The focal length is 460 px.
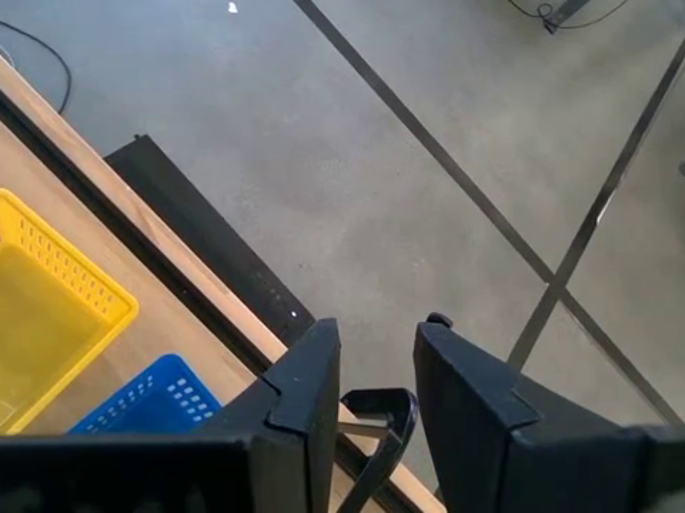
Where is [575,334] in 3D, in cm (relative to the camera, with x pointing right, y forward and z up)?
(94.4, 187.7, -31.6)

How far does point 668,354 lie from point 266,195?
200.0cm

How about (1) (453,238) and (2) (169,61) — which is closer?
(2) (169,61)

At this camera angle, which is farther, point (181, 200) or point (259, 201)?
point (259, 201)

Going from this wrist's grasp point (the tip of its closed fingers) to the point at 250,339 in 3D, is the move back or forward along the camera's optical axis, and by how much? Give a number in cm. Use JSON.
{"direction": "forward", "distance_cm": 27.8}

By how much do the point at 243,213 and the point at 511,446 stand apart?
133.8 centimetres

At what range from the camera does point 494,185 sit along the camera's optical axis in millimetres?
1912

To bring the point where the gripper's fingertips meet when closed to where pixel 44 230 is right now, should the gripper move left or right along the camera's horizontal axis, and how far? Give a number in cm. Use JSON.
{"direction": "left", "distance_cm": 19.4}

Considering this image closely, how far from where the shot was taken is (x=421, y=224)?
1.66 m

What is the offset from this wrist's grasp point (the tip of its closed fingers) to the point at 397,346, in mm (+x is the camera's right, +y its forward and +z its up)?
(164, 1352, -267)

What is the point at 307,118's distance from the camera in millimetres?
1564

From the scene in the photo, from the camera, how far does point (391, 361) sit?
4.714 feet

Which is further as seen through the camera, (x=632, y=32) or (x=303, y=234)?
(x=632, y=32)

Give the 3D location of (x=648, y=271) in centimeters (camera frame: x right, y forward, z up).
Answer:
(150.3, 227.8, -7.4)

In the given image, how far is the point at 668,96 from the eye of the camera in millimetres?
2977

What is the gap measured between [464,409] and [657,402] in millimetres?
2420

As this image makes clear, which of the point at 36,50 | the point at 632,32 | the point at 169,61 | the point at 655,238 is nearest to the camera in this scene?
the point at 36,50

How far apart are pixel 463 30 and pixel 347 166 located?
107.2 cm

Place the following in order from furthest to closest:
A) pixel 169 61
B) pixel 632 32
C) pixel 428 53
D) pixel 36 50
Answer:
pixel 632 32 → pixel 428 53 → pixel 169 61 → pixel 36 50

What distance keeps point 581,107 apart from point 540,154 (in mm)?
557

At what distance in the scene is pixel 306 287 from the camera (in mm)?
1376

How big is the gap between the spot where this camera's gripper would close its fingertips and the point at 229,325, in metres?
0.30

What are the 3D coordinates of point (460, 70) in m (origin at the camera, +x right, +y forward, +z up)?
(0.519, 2.046, 0.822)

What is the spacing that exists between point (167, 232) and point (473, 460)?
13.82 inches

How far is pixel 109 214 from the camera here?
36.5 centimetres

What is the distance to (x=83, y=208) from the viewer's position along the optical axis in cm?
34.9

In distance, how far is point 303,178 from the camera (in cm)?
148.5
